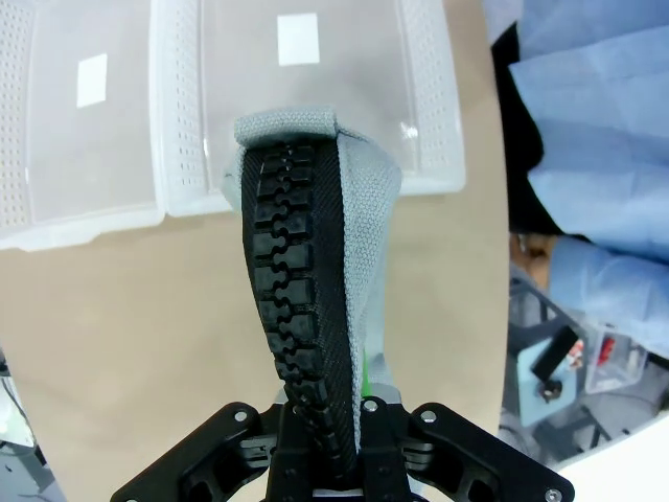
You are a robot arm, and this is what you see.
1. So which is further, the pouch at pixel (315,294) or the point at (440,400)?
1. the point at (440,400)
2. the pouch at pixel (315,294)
1
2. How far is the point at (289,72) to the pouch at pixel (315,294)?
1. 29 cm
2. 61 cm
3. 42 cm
1
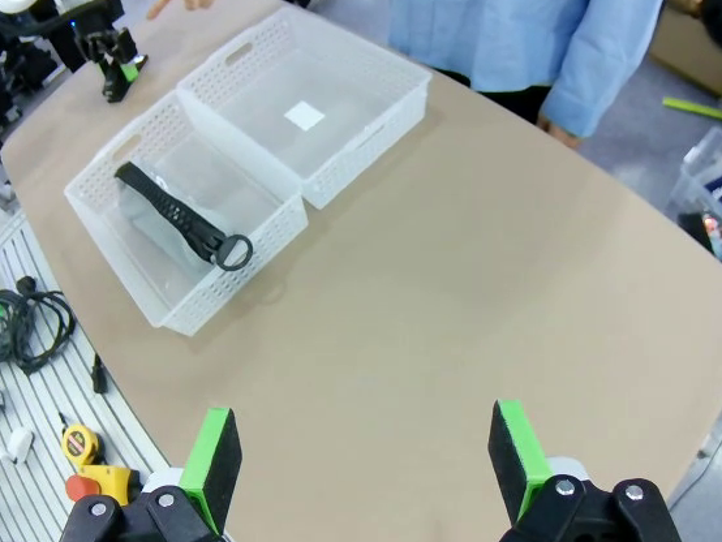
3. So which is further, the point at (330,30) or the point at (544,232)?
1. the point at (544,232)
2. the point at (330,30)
2
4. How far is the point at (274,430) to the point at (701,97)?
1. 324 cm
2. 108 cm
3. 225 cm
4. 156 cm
3
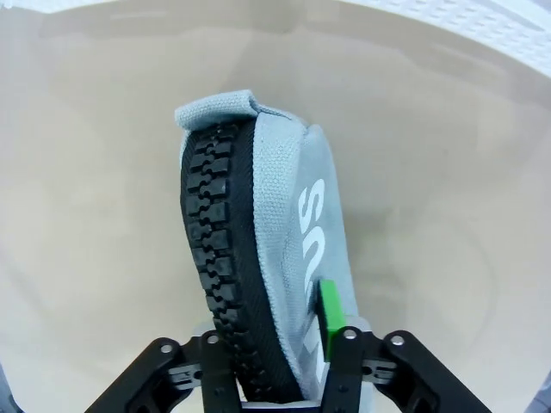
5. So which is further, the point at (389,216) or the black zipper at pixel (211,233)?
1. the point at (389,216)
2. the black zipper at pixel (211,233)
1
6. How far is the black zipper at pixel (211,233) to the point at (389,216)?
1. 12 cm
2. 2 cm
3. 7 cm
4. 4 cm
1
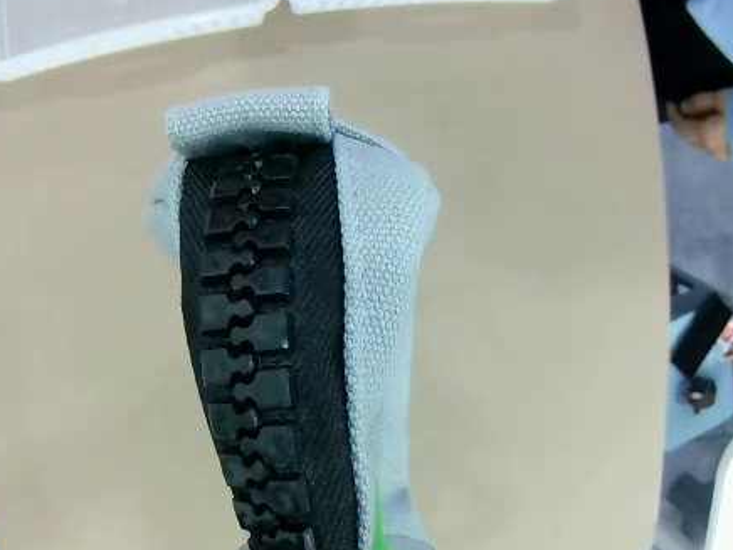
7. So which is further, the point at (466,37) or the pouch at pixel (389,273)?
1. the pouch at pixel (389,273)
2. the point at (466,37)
2
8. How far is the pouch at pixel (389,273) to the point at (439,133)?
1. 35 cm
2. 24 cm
1
